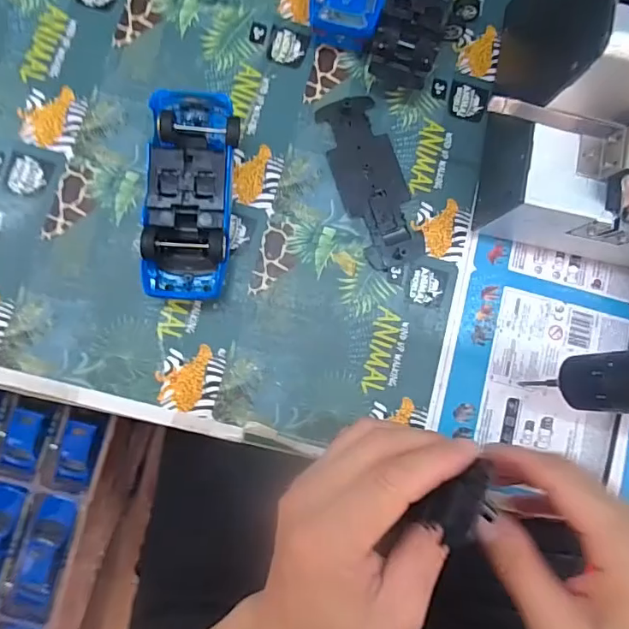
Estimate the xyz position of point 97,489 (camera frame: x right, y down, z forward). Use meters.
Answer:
(-0.264, 0.211, 0.636)

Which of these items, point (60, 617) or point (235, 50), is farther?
point (60, 617)

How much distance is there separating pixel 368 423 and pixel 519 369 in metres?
0.15

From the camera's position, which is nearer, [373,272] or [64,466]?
[373,272]

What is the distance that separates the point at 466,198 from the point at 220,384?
21.7cm

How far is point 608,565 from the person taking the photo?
234 millimetres

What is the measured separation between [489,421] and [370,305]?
0.375 ft

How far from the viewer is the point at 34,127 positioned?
33.2 cm

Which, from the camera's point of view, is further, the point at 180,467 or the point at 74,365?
the point at 180,467

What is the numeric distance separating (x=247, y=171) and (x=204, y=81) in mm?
73

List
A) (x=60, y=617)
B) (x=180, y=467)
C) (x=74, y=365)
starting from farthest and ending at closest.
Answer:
(x=60, y=617) > (x=180, y=467) > (x=74, y=365)

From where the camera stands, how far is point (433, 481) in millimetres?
231

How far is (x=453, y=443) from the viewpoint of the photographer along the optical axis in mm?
242

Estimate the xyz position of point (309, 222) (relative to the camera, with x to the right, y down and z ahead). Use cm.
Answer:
(-0.3, -6.6, 34.6)

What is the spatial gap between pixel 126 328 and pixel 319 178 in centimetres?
16.6

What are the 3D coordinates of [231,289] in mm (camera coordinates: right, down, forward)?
(-56, -18, 340)

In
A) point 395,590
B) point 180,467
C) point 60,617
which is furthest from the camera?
point 60,617

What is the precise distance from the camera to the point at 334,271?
0.34 metres

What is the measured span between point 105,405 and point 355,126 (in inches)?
10.04

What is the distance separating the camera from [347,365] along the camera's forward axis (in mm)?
341

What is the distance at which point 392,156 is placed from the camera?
35.1cm

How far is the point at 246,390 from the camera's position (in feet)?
1.10

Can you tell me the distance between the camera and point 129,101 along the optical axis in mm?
340
